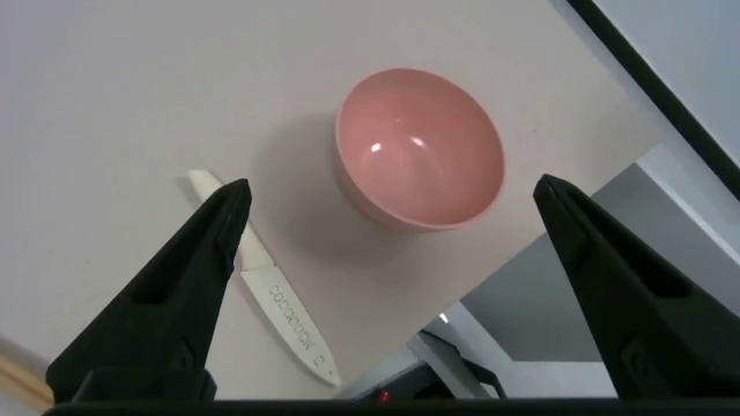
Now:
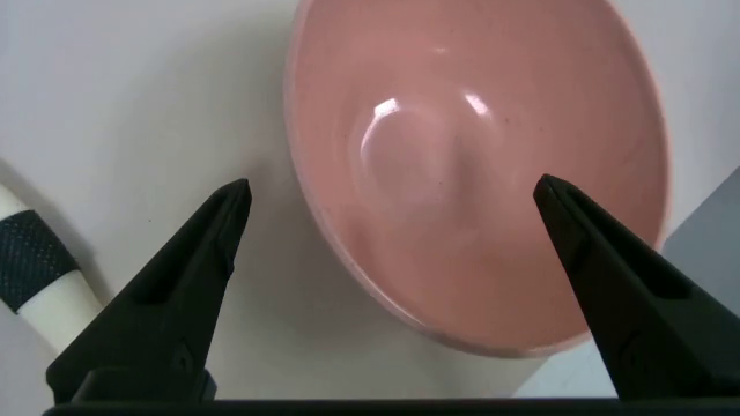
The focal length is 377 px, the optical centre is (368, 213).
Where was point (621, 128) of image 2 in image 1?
[485, 146]
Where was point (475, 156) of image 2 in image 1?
[426, 170]
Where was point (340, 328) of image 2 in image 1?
[358, 254]
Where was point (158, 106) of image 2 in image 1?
[271, 149]
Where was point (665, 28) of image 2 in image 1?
[548, 107]
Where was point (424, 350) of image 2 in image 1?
[404, 270]
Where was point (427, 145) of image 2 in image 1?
[400, 166]
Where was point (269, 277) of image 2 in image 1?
[322, 227]
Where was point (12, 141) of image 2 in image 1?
[212, 163]
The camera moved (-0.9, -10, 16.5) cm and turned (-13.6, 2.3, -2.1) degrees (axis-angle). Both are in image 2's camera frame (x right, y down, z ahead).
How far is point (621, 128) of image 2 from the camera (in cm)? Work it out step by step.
In image 1: (485, 146)
Lens distortion: small
Corrected for the turn = (485, 146) rotated by (13.6, -2.3, 2.1) degrees = (481, 54)
Shift in x = 481 - 621 = -140 px
Pixels from centre = 481 - 368 = 113 px
Depth = (focal length * move right - pixels from centre * move ahead) / shift = (377 * (-0.9) - 113 * 16.5) / (-140) = (-339.3 - 1864.5) / (-140) = -2203.8 / (-140) = 15.7 cm
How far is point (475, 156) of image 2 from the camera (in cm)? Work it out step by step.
In image 1: (426, 170)
Lens distortion: small
Corrected for the turn = (426, 170) rotated by (13.6, -2.3, 2.1) degrees = (417, 78)
Shift in y = 78 - 156 = -78 px
Pixels from centre = 78 - 213 = -135 px
Depth = (focal length * move down - pixels from centre * move ahead) / shift = (377 * (-10) - (-135) * 16.5) / (-78) = (-3770 - (-2227.5)) / (-78) = -1542.5 / (-78) = 19.8 cm
